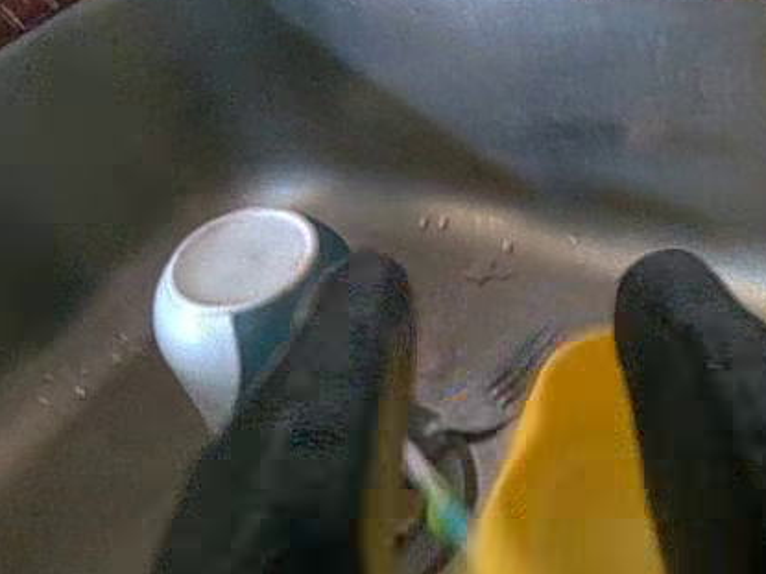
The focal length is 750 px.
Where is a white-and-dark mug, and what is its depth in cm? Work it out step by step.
Pixel: (235, 281)
Edge pixels: (176, 375), (290, 210)
Span in pixels = √((290 - 176)² + (375 - 210)²) = 201 px
Physical span ≈ 7.0 cm
Distance = focal length × physical span / span in pixels = 750 × 7.0 / 201 = 26.1 cm
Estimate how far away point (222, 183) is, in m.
0.388
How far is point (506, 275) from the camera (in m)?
0.334
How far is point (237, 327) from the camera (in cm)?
24.7
